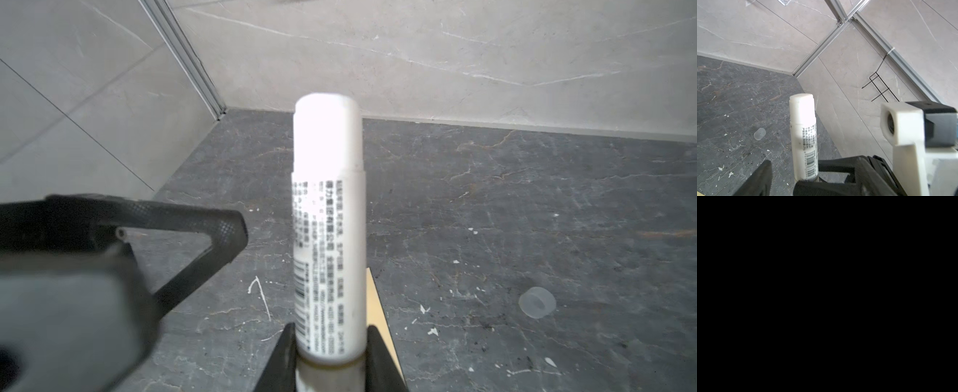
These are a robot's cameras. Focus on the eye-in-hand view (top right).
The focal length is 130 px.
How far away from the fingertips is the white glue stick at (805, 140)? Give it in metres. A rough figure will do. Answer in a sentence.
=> That's about 0.03 meters.
